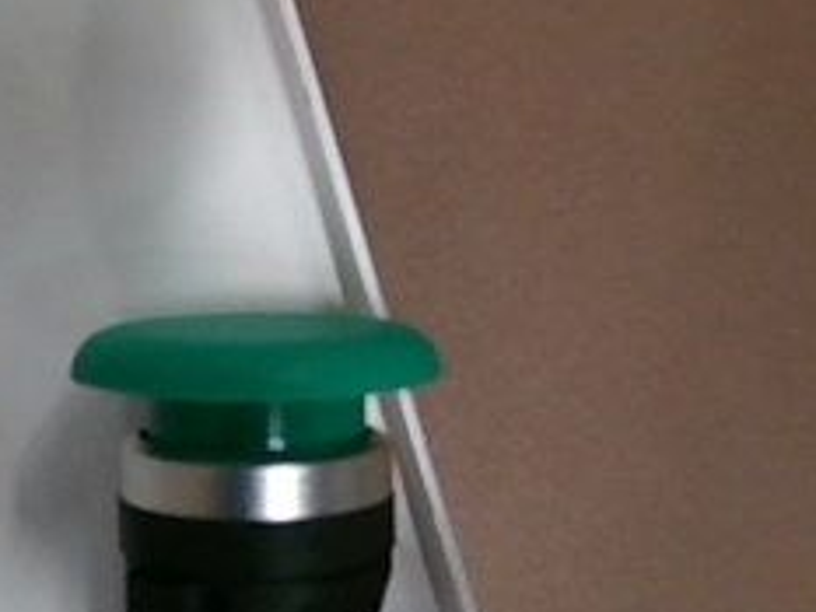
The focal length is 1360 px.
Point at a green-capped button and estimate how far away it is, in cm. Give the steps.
Location: (243, 386)
Opposite edges: (92, 386), (415, 386)
Span in the image = 415 - 92 = 323 px
Actual span ≈ 3.5 cm
Distance from the camera = focal length * actual span / span in the image = 1360 * 3.5 / 323 = 14.7 cm
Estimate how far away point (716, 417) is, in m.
0.218
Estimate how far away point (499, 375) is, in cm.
21.9
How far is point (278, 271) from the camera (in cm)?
20.5
